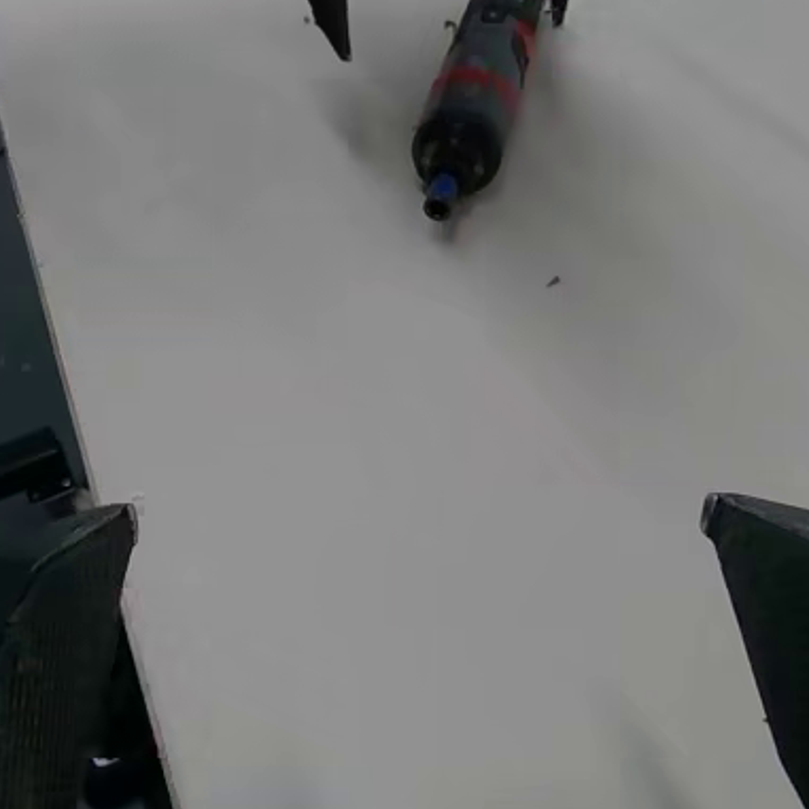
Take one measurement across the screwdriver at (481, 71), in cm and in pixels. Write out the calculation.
True size ≈ 3.2 cm
Endpoints: (444, 56), (522, 88)
Size in the image = √((522 − 444)² + (88 − 56)²) = 84 px
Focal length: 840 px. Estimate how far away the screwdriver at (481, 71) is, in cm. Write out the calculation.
Depth = focal length × true size / size in the image = 840 × 3.2 / 84 = 32.0 cm
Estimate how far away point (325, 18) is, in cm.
28.4
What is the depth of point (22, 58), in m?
0.36
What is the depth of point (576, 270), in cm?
28.2
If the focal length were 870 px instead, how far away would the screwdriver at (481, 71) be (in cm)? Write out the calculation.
Depth = focal length × true size / size in the image = 870 × 3.2 / 84 = 33.1 cm
